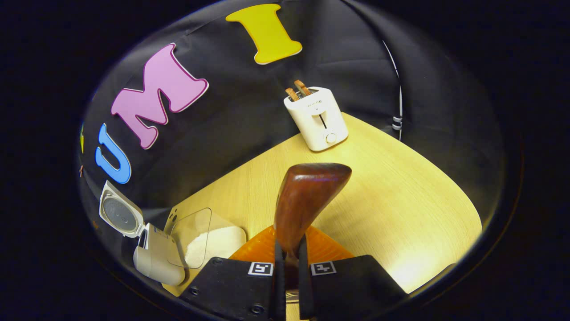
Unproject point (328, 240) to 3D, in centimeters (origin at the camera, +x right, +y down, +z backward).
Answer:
(3.6, 7.2, -10.0)

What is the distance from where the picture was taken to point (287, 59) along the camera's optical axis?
0.334 m

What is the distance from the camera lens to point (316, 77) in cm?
39.9

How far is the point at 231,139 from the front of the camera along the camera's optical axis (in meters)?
0.491

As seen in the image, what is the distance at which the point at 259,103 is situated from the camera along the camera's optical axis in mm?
427

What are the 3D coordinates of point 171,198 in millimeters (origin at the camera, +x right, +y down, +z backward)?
(-655, 221, -599)

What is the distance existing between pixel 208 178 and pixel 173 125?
323 millimetres

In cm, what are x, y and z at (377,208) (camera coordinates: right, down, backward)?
(15.3, 8.4, -19.2)

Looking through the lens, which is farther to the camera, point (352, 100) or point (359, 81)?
point (352, 100)

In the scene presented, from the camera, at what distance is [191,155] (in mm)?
467

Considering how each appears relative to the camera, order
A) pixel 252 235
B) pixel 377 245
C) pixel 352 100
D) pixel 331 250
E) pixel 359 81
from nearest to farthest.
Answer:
1. pixel 331 250
2. pixel 377 245
3. pixel 252 235
4. pixel 359 81
5. pixel 352 100

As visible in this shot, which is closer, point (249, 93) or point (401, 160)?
point (401, 160)

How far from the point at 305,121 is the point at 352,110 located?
27.8 cm

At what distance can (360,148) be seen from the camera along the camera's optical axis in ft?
1.042

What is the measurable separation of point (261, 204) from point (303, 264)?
0.948 feet

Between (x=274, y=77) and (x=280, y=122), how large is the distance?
0.193 metres

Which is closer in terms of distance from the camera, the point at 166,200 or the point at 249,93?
the point at 249,93

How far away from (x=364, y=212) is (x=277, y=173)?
10.80 inches

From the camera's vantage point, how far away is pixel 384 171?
0.235 meters

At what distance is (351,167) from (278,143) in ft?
1.149

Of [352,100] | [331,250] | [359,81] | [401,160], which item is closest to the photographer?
[331,250]

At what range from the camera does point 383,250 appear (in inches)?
5.25

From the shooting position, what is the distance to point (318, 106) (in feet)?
0.971
